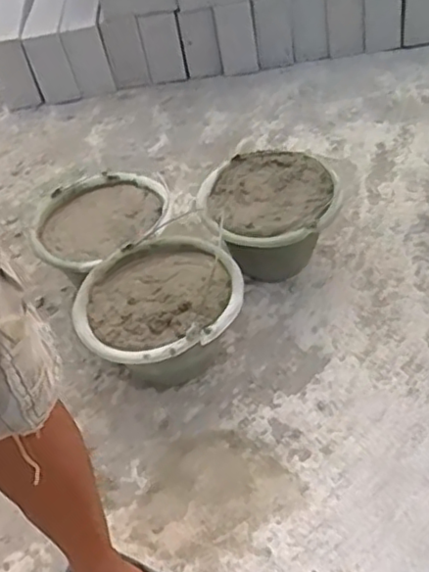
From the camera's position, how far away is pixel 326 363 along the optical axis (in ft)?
3.604

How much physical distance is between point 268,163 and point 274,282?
224 mm

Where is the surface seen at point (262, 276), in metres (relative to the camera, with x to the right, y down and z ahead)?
(0.092, -0.018, 1.240)

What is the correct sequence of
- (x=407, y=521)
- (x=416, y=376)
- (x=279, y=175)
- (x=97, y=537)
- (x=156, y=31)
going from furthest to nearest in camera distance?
(x=156, y=31) > (x=279, y=175) > (x=416, y=376) > (x=407, y=521) > (x=97, y=537)

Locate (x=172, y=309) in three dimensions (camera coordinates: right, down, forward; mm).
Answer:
(-64, 35, 1018)

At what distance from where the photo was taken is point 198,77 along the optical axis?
1.790 meters

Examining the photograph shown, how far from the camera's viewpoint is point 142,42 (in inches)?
67.00

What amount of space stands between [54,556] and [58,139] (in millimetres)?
1060

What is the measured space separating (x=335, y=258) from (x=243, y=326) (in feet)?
0.766

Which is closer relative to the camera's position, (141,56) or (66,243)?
(66,243)

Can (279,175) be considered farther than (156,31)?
No

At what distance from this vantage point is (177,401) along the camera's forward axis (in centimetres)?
108.3

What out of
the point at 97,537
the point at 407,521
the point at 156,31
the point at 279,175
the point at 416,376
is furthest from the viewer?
the point at 156,31

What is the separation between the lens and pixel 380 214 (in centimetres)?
131.8

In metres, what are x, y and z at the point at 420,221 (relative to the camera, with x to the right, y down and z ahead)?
(0.409, -0.128, 1.285)

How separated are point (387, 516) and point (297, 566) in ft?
0.468

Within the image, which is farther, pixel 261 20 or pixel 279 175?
pixel 261 20

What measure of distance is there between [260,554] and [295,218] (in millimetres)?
528

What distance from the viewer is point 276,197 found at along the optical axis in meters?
1.166

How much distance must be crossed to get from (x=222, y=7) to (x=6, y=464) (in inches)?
53.40

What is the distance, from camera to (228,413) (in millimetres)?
1055

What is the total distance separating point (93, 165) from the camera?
155.4 cm

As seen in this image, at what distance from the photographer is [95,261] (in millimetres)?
1099
